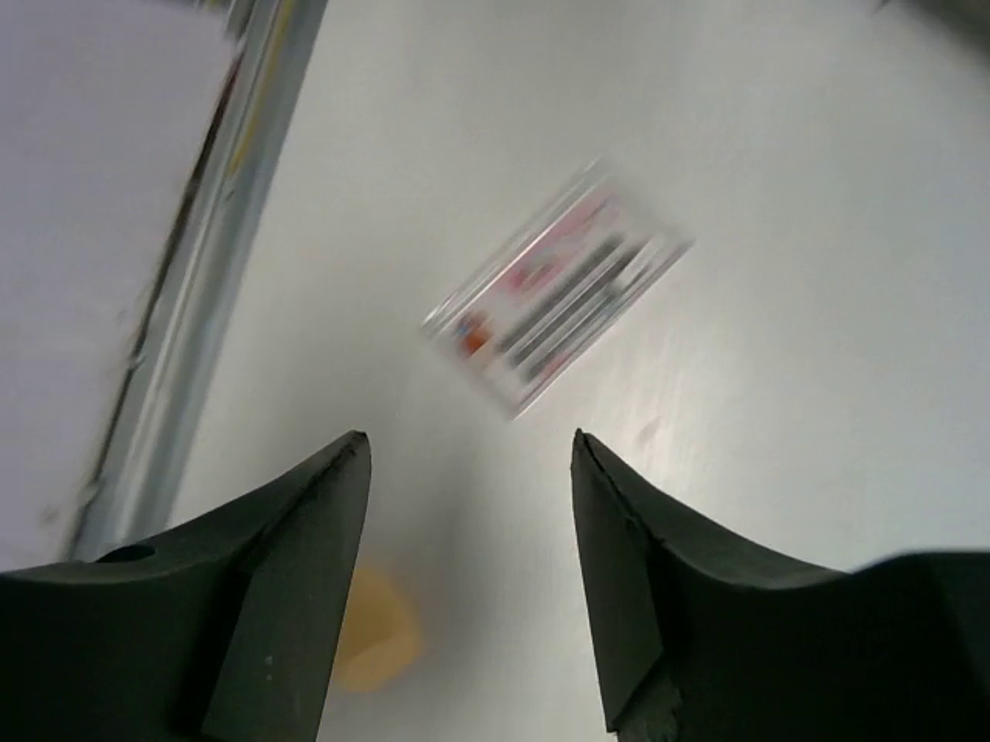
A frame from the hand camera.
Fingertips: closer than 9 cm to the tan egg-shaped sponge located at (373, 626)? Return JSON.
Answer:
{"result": false}
